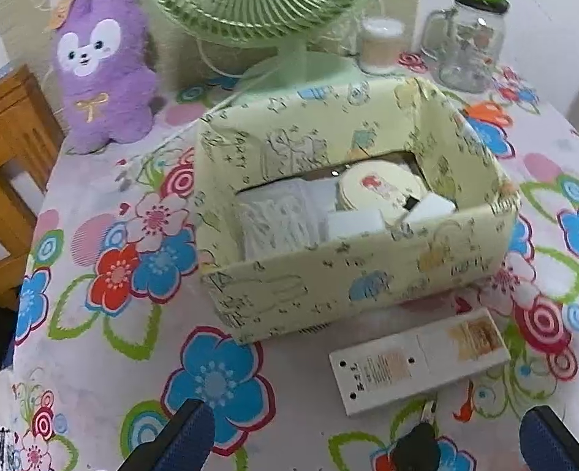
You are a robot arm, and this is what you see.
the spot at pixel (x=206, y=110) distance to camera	47 centimeters
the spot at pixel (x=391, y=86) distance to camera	29 centimeters
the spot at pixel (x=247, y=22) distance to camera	29 centimeters
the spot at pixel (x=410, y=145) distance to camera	33 centimeters
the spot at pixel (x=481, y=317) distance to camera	24 centimeters
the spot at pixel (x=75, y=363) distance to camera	27 centimeters
